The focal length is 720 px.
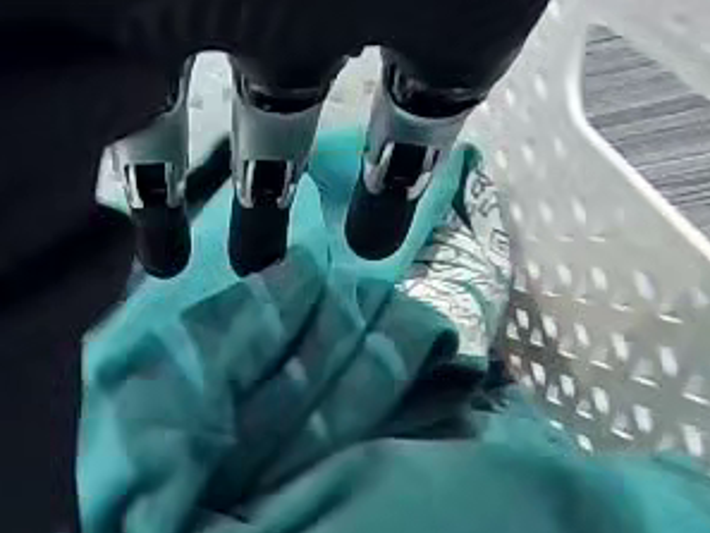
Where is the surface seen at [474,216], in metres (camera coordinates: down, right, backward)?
(-0.015, 0.037, -0.244)

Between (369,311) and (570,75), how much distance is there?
0.079 metres

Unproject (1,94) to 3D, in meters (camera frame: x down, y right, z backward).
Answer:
(-0.011, -0.022, -0.044)

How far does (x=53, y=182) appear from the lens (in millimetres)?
51

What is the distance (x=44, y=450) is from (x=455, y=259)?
18.9 cm

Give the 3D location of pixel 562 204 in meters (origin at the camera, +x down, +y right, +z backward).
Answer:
(-0.016, 0.058, -0.218)

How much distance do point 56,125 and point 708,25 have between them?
13.7cm

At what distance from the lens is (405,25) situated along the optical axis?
0.071 m

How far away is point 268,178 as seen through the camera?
0.143m

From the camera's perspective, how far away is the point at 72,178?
5.3cm

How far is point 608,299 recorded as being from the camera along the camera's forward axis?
208 mm

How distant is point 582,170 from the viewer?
0.686 feet

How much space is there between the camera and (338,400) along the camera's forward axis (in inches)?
7.47

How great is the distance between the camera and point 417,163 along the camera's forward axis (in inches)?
5.04

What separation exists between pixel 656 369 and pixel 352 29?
155mm

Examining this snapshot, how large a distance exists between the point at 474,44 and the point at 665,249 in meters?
0.123

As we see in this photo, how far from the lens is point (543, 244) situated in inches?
9.00

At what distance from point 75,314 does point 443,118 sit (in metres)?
0.075
